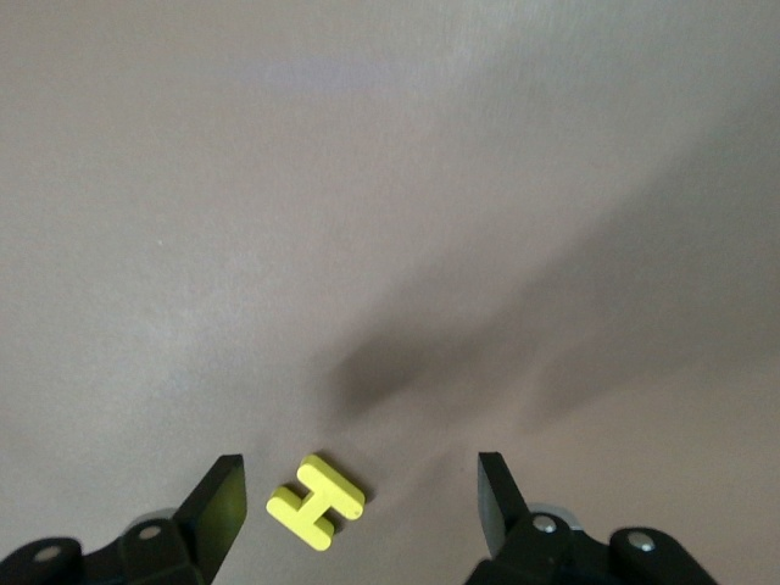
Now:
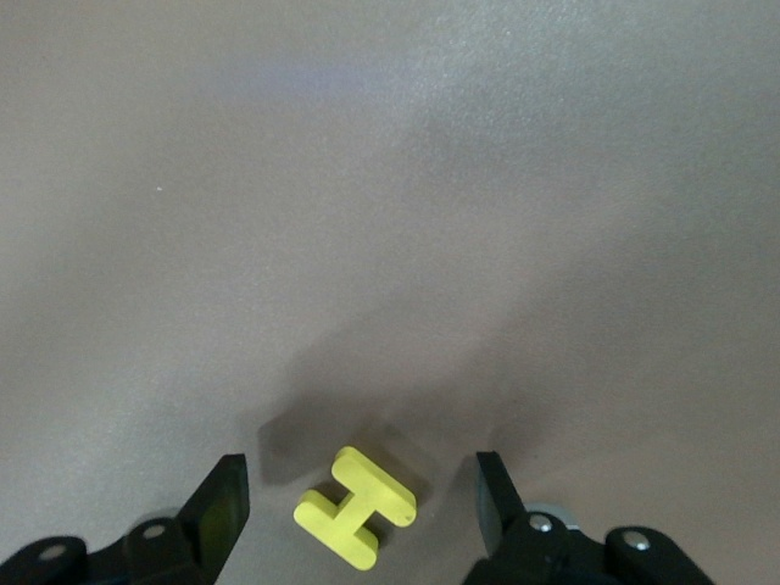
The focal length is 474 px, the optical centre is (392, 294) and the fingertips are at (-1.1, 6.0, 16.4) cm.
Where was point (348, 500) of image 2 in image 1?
[309, 497]
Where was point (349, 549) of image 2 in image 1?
[309, 534]
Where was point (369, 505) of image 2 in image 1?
[326, 501]
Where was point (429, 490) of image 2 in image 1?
[375, 491]
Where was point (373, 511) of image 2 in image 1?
[329, 506]
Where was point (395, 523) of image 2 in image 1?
[346, 516]
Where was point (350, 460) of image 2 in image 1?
[312, 466]
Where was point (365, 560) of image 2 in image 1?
[321, 542]
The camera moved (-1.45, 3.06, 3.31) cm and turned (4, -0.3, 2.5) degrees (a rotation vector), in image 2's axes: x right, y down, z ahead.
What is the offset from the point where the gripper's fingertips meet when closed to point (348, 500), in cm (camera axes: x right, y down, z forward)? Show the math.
In image 1: (309, 497)
Lens distortion: small
Corrected for the turn = (309, 497) rotated by (-4, 0.3, -2.5) degrees = (319, 541)
Parallax in y = 541 - 500 = 41 px
Pixels from centre = 541 - 294 = 247 px
Depth = (focal length × move down - pixels from centre × move ahead) / parallax = (474 × 3.06 - 247 × 3.31) / 41 = (1450.44 - 817.57) / 41 = 632.87 / 41 = 15.4 cm
Right of the camera = (x - centre x) × depth / focal length = (348 - 392) × 15.4 / 474 = -1.4 cm
Down from the camera = (y - centre y) × depth / focal length = (500 - 294) × 15.4 / 474 = 6.7 cm
Offset = (right, down, depth) - fingertips = (-1.4, 6.7, 15.4) - (-1.1, 6.0, 16.4) = (-0.3, 0.7, -1.0) cm
Between the fingers? yes
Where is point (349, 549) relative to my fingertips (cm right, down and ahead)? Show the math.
In image 1: (309, 534)
Lens distortion: small
Corrected for the turn = (309, 534) rotated by (-4, 0.3, -2.5) degrees = (320, 580)
Parallax in y = 580 - 549 = 31 px
Pixels from centre = 580 - 294 = 286 px
Depth = (focal length × move down - pixels from centre × move ahead) / parallax = (474 × 3.06 - 286 × 3.31) / 31 = (1450.44 - 946.66) / 31 = 503.78 / 31 = 16.3 cm
Right of the camera = (x - centre x) × depth / focal length = (349 - 392) × 16.3 / 474 = -1.5 cm
Down from the camera = (y - centre y) × depth / focal length = (549 - 294) × 16.3 / 474 = 8.8 cm
Offset = (right, down, depth) - fingertips = (-1.5, 8.8, 16.3) - (-1.1, 6.0, 16.4) = (-0.4, 2.8, -0.1) cm
Between the fingers? no
